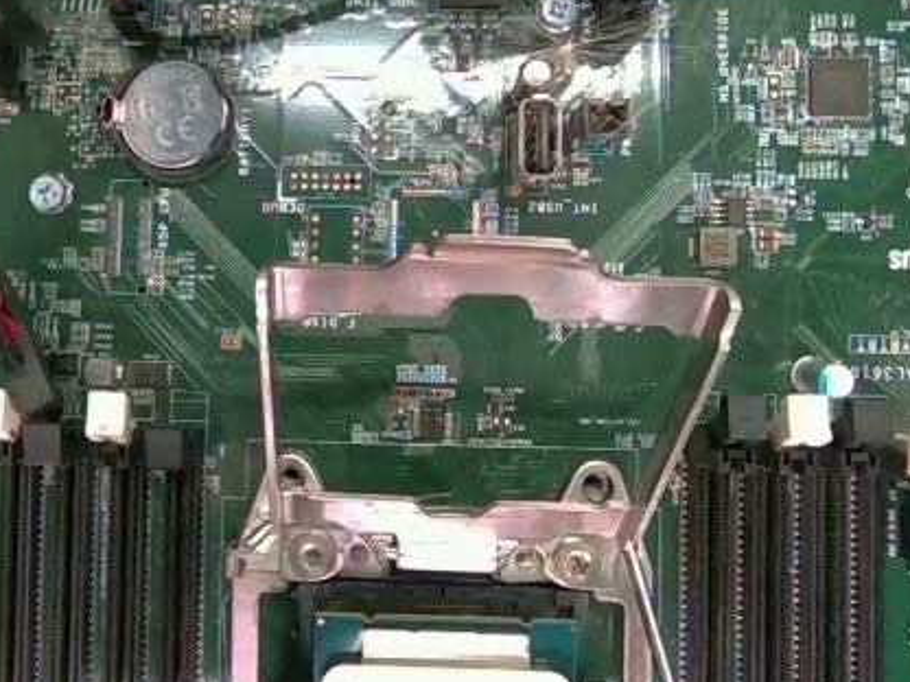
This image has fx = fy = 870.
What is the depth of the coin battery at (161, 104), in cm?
15.9
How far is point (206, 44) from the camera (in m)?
0.165
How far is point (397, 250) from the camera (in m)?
0.162
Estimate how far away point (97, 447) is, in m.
0.149
